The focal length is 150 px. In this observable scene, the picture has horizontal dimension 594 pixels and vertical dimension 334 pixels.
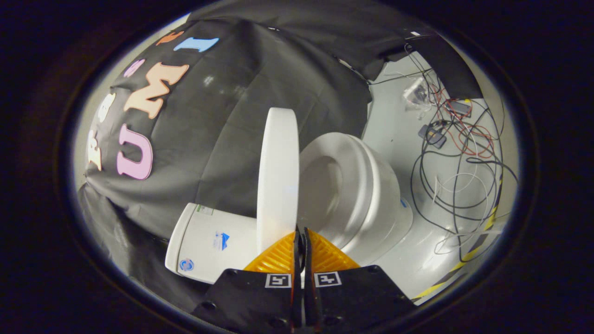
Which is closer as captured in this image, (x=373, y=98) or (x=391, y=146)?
(x=391, y=146)

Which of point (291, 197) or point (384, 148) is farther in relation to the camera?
point (384, 148)

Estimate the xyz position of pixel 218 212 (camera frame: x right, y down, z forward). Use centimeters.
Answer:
(-27.4, 15.0, 44.2)

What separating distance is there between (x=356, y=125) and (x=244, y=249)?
0.85 metres

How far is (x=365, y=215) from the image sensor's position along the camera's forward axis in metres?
0.19

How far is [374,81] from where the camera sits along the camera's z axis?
786 mm

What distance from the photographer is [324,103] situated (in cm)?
70.3

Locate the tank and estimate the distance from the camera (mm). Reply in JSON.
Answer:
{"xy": [208, 241], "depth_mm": 329}

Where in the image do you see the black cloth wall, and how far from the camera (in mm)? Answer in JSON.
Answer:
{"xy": [232, 115], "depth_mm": 580}

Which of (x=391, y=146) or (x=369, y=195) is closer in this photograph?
(x=369, y=195)

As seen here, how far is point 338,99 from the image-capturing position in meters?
0.72

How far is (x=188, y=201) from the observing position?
57.2cm

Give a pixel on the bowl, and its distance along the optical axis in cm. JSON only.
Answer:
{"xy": [353, 185], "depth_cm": 20.7}

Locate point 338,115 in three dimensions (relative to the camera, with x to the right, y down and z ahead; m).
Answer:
(0.203, -0.355, 0.744)

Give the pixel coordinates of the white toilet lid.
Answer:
(277,176)

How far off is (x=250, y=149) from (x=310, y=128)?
313 millimetres

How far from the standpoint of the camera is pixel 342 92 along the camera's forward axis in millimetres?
712

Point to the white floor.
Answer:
[417, 260]

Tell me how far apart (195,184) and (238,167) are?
0.23 meters

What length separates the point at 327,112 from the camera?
28.45 inches

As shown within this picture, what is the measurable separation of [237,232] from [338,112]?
77.4 centimetres

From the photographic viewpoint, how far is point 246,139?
62.8 cm

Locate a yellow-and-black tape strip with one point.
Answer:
[468,254]
